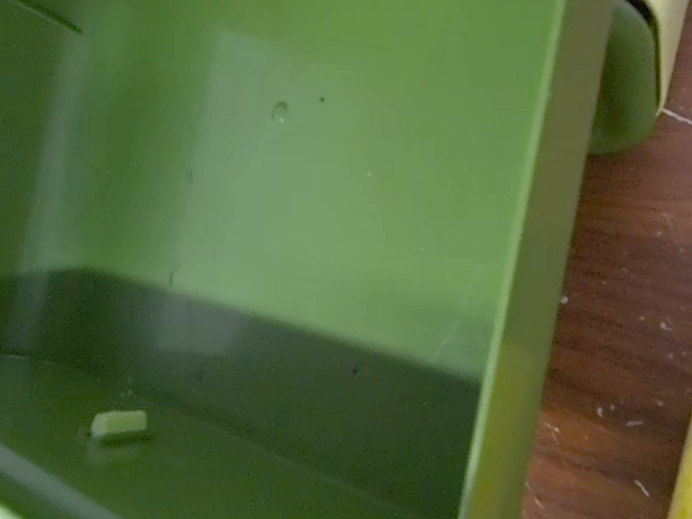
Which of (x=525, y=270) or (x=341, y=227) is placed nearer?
(x=525, y=270)

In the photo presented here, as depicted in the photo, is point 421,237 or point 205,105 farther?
point 205,105

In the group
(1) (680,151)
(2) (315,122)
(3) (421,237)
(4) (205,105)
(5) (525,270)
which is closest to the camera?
(5) (525,270)

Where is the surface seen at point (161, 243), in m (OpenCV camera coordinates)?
(-0.052, -0.004, 0.169)

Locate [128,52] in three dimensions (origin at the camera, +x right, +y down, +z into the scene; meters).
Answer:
(-0.065, -0.059, 0.182)

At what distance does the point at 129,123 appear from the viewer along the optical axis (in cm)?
18.0

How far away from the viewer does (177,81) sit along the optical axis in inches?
6.72

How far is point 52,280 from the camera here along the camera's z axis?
0.190 m

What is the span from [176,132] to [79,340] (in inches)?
2.70

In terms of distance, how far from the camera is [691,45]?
196mm

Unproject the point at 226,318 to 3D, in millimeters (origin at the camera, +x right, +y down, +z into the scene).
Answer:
(-31, 15, 153)

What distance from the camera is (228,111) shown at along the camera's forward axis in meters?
0.159

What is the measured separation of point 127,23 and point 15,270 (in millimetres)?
81

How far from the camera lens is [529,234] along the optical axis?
79mm

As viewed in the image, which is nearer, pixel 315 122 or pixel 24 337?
pixel 315 122

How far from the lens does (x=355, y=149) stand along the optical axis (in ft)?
0.445

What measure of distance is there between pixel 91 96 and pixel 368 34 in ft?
0.331

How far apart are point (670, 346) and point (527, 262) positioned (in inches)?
4.71

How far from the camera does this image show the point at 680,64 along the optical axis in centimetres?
19.6

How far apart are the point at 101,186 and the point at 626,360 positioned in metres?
0.177

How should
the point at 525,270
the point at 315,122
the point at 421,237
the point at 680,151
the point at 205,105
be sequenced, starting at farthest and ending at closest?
the point at 680,151, the point at 205,105, the point at 315,122, the point at 421,237, the point at 525,270

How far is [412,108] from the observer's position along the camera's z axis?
0.128m

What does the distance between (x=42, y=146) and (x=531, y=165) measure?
170 millimetres
